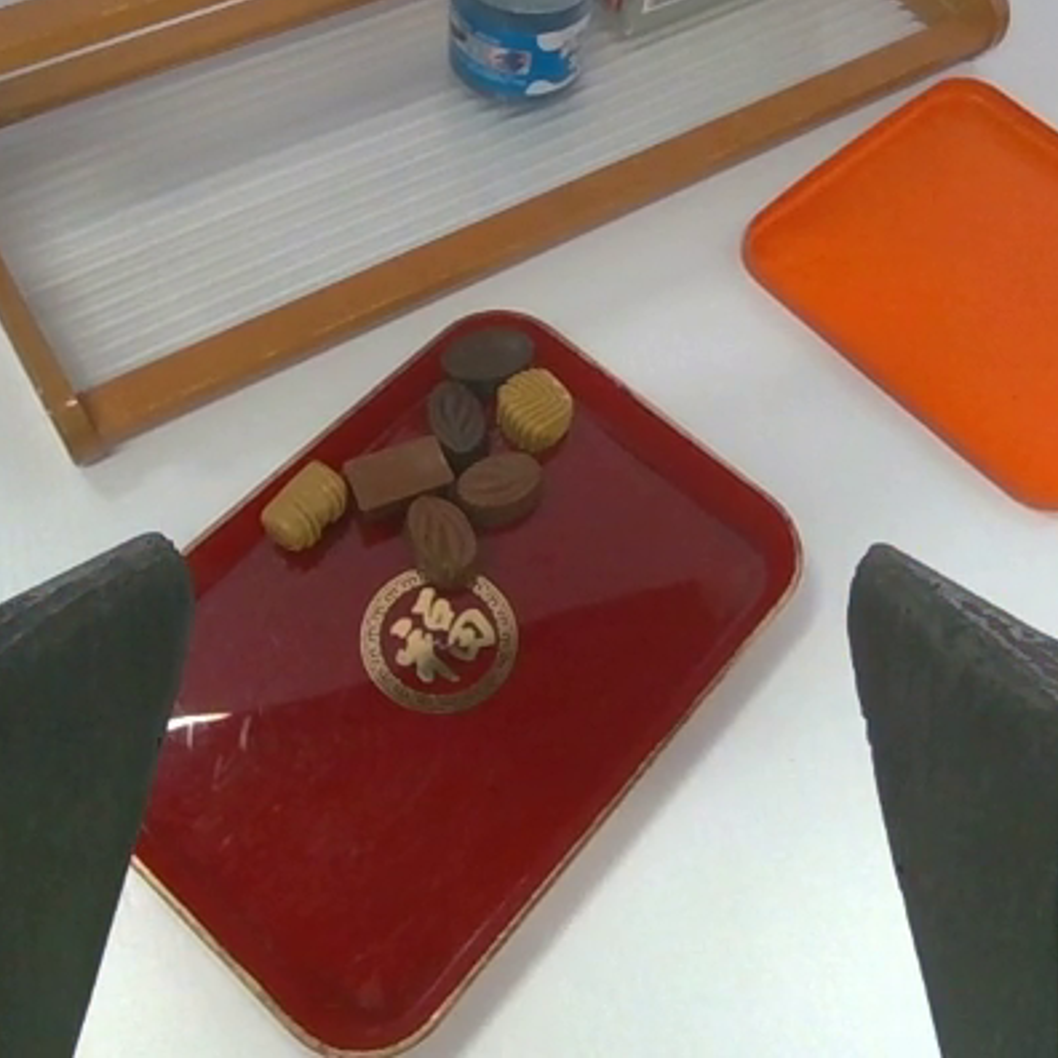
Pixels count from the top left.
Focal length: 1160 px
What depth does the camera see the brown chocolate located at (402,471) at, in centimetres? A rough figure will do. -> ~43 centimetres
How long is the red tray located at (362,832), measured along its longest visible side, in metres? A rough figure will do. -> ~0.24 metres
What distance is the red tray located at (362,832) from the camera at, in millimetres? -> ~376 millimetres
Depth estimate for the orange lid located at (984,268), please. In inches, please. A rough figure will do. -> ~21 inches
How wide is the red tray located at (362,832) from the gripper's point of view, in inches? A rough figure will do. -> ~7 inches
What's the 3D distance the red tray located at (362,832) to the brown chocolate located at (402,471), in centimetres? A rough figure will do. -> ~13 centimetres
